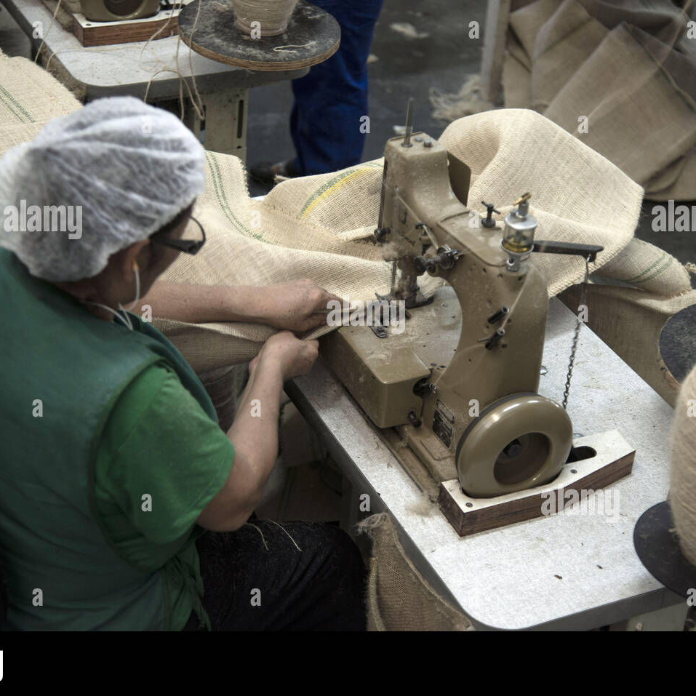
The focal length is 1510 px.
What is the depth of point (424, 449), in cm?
200.8
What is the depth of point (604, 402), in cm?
216.2
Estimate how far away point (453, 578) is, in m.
1.88
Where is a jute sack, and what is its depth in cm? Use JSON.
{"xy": [350, 220], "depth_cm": 234.1}
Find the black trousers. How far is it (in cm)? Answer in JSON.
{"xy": [283, 579], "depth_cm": 202.8}
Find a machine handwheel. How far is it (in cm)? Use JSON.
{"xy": [513, 446], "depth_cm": 193.4}
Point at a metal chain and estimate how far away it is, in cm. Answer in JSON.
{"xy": [576, 336], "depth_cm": 196.1}
